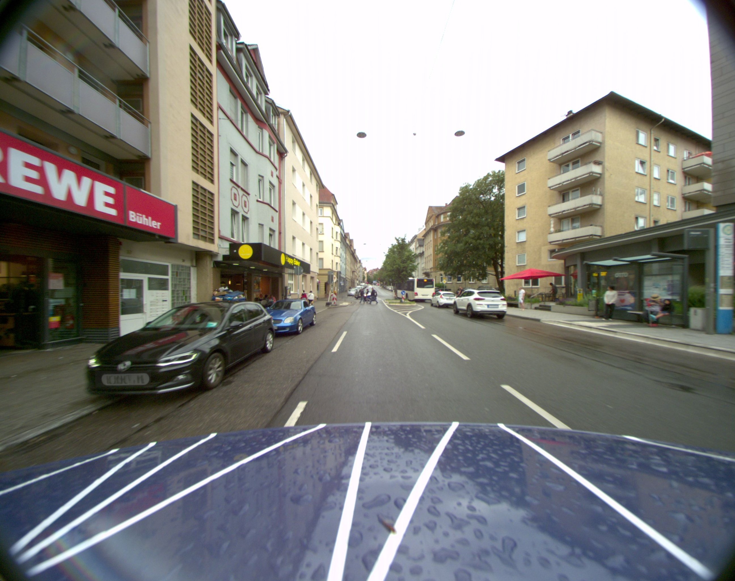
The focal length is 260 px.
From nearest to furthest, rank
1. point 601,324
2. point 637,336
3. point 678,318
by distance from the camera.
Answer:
point 637,336, point 678,318, point 601,324

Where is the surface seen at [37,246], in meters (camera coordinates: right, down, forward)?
(-8.37, -1.18, 6.52)

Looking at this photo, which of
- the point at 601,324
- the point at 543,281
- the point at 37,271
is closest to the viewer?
the point at 37,271

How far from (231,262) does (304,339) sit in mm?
5661

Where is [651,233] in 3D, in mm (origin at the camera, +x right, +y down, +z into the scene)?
(14866, -3161, 13588)

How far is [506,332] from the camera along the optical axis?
12.9 meters

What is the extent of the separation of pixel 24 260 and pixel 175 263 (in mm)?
4175

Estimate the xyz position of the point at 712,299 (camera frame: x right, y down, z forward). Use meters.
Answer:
(10.69, 0.18, 8.03)

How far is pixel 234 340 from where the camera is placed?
5201 mm

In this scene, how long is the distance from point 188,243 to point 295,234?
596 inches

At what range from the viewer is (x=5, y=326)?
6.66 meters

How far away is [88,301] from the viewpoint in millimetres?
7450

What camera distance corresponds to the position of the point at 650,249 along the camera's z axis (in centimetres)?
1454

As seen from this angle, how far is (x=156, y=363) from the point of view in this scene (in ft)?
12.3

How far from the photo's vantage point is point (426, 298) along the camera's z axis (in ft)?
100

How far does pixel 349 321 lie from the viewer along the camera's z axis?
1380cm

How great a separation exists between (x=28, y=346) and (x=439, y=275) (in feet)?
182

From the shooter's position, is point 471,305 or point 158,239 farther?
point 471,305

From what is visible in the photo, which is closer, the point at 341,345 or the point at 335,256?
the point at 341,345

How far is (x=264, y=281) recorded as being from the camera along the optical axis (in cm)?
2115

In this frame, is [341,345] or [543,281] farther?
[543,281]

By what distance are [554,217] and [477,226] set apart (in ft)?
33.1

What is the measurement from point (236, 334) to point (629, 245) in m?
21.7
